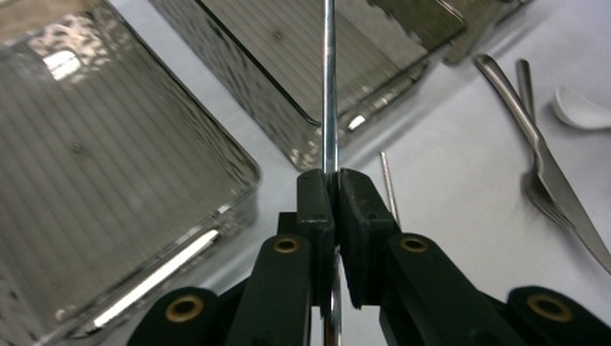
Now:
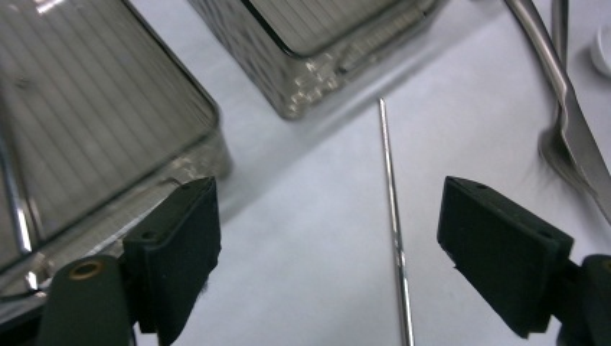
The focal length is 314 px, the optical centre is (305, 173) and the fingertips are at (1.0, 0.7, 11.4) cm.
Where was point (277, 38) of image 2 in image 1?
[301, 110]
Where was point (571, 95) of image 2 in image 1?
[542, 143]
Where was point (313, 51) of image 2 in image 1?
[329, 119]
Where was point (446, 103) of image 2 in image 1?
[437, 153]
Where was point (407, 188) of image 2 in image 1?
[410, 228]
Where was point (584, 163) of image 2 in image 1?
[561, 200]
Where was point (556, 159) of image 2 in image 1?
[538, 198]
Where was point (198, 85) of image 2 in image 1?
[243, 151]
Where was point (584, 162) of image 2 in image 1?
[561, 199]
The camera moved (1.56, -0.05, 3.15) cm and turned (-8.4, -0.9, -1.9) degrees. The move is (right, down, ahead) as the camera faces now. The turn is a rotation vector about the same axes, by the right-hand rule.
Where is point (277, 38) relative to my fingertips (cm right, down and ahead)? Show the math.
Same point in image 1: (301, 110)
Lens distortion: small
Corrected for the turn = (301, 110) rotated by (8.4, 0.9, 1.9) degrees = (309, 60)
Parallax in x = 309 - 277 = 32 px
Pixels from centre = 309 - 305 = 4 px
Depth = (focal length × move right - pixels from centre × move ahead) / parallax = (314 × 1.56 - 4 × 3.15) / 32 = (489.84 - 12.6) / 32 = 477.24 / 32 = 14.9 cm
Right of the camera = (x - centre x) × depth / focal length = (277 - 305) × 14.9 / 314 = -1.3 cm
Down from the camera = (y - centre y) × depth / focal length = (38 - 173) × 14.9 / 314 = -6.4 cm
From the fingertips = (right, down, depth) - fingertips = (-1.3, -6.4, 14.9) - (1.0, 0.7, 11.4) = (-2.3, -7.1, 3.5) cm
Between the fingers? no
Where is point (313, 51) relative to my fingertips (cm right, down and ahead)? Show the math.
Same point in image 1: (329, 119)
Lens distortion: small
Corrected for the turn = (329, 119) rotated by (8.4, 0.9, 1.9) degrees = (338, 71)
Parallax in x = 338 - 313 = 25 px
Pixels from centre = 338 - 305 = 33 px
Depth = (focal length × move right - pixels from centre × move ahead) / parallax = (314 × 1.56 - 33 × 3.15) / 25 = (489.84 - 103.95) / 25 = 385.89 / 25 = 15.4 cm
Right of the camera = (x - centre x) × depth / focal length = (313 - 305) × 15.4 / 314 = 0.4 cm
Down from the camera = (y - centre y) × depth / focal length = (51 - 173) × 15.4 / 314 = -6.0 cm
From the fingertips = (right, down, depth) - fingertips = (0.4, -6.0, 15.4) - (1.0, 0.7, 11.4) = (-0.6, -6.7, 4.0) cm
Between the fingers? no
